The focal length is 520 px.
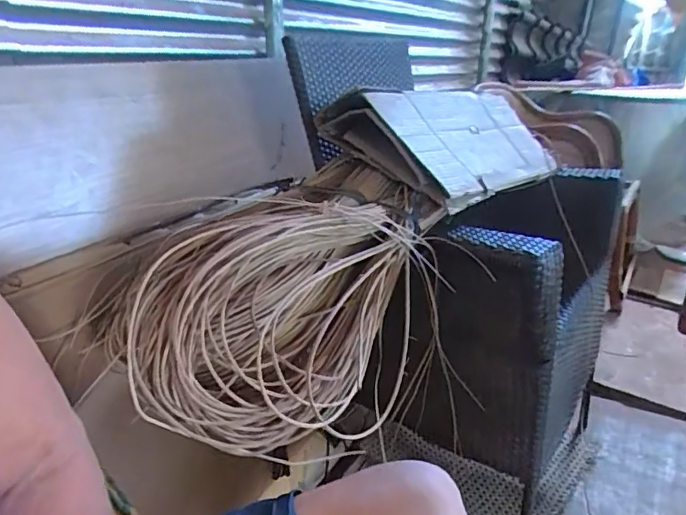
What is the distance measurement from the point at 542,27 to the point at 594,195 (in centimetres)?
174.3

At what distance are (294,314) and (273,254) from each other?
0.317 feet

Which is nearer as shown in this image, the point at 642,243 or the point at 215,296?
the point at 215,296

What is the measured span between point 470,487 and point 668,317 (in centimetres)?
111.5

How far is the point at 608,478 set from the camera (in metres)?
1.149

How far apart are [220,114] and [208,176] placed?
0.151 metres

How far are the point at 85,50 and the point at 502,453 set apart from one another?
1107 mm

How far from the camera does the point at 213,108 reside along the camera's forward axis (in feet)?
4.079

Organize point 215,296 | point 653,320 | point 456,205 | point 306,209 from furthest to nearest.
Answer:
point 653,320 > point 456,205 > point 306,209 > point 215,296

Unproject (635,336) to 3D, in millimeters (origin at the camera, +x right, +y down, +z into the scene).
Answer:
(908, 244, 1612)

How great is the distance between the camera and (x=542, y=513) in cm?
104.8

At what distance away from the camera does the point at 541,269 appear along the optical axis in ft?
2.273

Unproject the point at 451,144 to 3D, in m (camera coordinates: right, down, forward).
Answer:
(0.202, -0.209, 0.962)

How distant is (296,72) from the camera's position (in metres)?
1.044

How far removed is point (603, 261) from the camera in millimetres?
1130

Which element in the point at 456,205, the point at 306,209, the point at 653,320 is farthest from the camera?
the point at 653,320

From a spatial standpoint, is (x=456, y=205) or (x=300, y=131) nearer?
(x=456, y=205)

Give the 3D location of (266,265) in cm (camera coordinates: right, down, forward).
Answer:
(-9.5, 1.1, 64.7)

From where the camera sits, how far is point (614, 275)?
1606mm

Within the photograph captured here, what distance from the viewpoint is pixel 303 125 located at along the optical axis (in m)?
1.046

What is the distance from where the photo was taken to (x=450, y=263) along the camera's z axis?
78.6 cm

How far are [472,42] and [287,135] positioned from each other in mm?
1407
